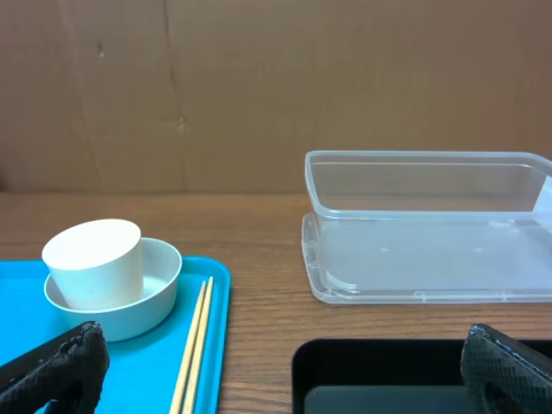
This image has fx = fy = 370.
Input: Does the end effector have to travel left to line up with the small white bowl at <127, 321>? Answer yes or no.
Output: Yes
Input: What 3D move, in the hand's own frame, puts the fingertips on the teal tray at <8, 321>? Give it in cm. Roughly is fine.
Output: 27 cm left / 18 cm down / 20 cm forward
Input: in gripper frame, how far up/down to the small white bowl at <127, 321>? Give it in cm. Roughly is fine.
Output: 15 cm down
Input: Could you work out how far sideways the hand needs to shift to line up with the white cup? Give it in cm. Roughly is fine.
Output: 16 cm left
